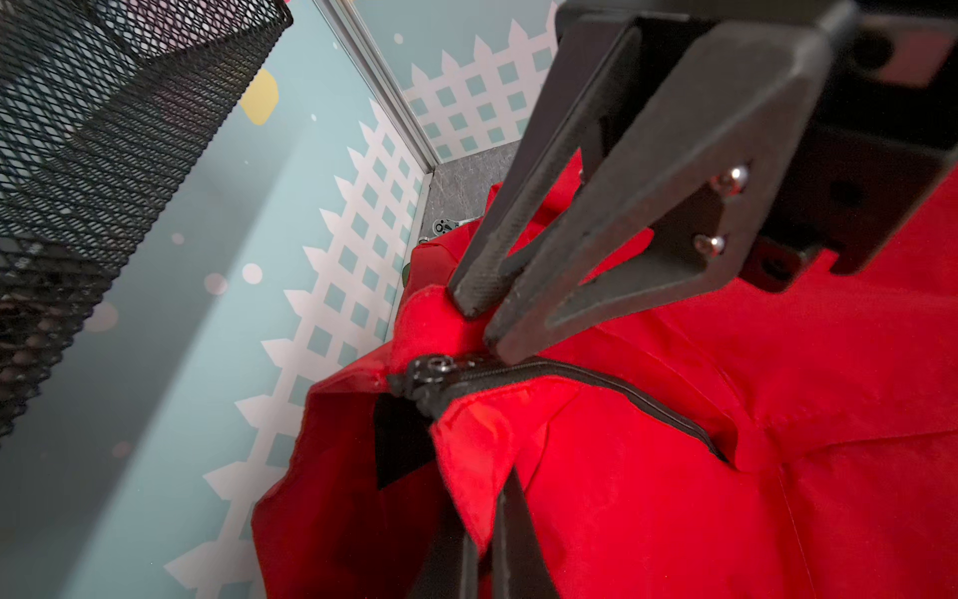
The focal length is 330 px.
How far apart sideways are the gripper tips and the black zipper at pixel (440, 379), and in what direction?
left: 0.4 inches
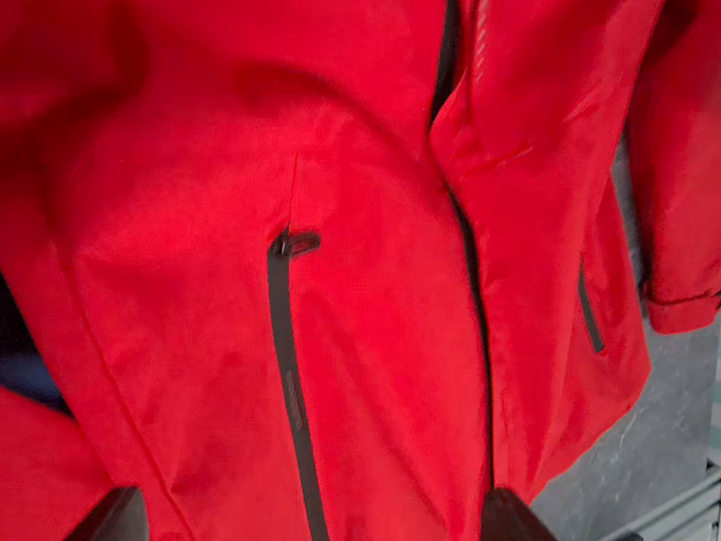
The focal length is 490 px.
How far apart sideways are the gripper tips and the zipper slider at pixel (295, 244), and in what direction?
left: 0.2 inches
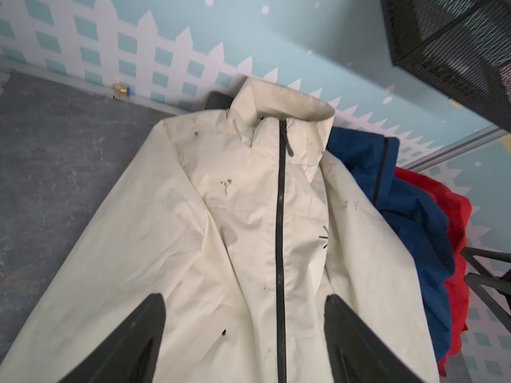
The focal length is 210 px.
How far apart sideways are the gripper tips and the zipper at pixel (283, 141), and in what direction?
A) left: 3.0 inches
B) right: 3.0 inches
B) right: 3.0 inches
